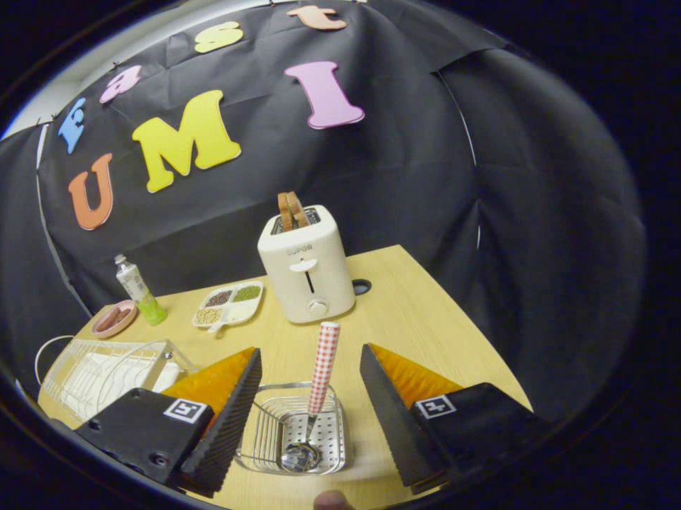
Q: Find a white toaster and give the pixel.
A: (308, 272)
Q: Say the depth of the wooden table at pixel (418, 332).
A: roughly 0.295 meters
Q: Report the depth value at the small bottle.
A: roughly 0.376 meters
